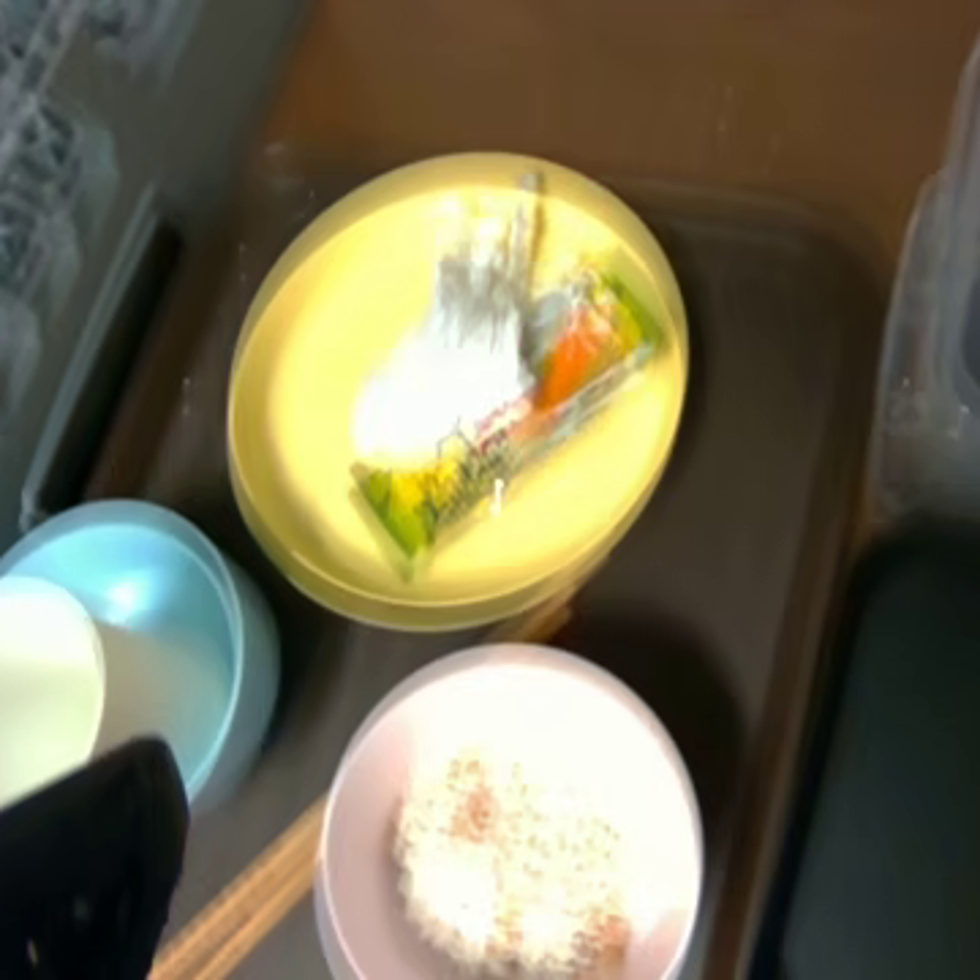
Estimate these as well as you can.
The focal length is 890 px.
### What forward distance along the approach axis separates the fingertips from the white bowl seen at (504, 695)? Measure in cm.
16.8 centimetres

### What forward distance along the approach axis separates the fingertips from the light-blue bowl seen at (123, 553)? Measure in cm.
22.1 centimetres

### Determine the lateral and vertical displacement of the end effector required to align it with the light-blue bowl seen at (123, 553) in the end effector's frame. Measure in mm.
left 184 millimetres, down 92 millimetres

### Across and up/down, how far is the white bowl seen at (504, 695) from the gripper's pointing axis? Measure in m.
left 0.033 metres, down 0.116 metres

